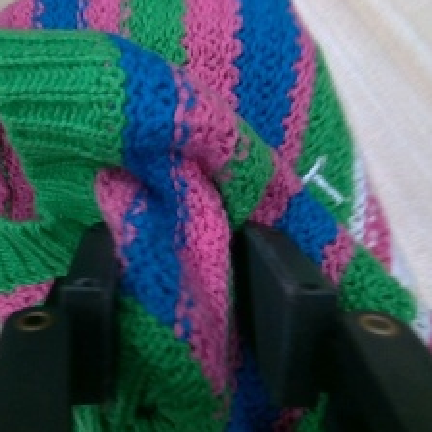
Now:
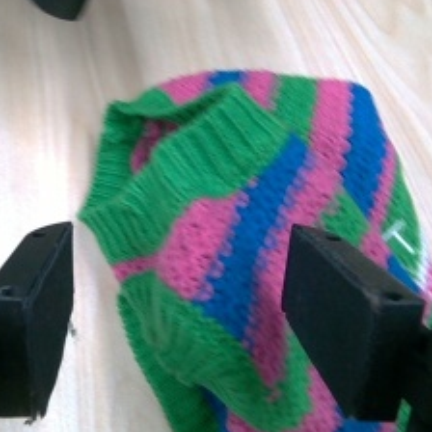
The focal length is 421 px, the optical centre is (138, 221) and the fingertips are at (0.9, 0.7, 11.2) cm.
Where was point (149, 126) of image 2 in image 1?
out of view
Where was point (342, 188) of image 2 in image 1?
[239, 116]
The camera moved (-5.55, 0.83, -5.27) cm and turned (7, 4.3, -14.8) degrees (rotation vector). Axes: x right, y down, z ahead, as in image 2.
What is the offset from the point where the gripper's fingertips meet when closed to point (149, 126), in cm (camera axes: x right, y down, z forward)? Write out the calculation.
Same point in image 1: out of view, so can't triangulate
Estimated depth ~ 17.7 cm
Right of the camera = (x - centre x) * depth / focal length = (149 - 138) * 17.7 / 421 = 0.5 cm
Down from the camera = (y - centre y) * depth / focal length = (126 - 221) * 17.7 / 421 = -4.0 cm
From the fingertips = (right, down, depth) - fingertips = (0.5, -4.0, 17.7) - (0.9, 0.7, 11.2) = (-0.4, -4.7, 6.5) cm
Between the fingers? no
